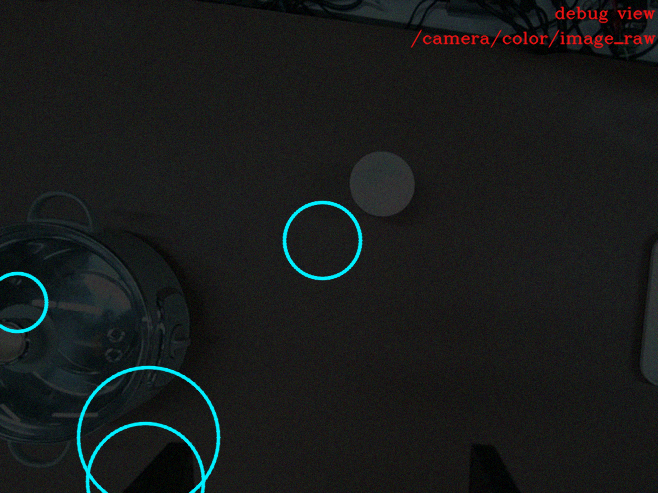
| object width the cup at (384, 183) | 8 centimeters |
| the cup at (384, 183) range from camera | 58 centimeters |
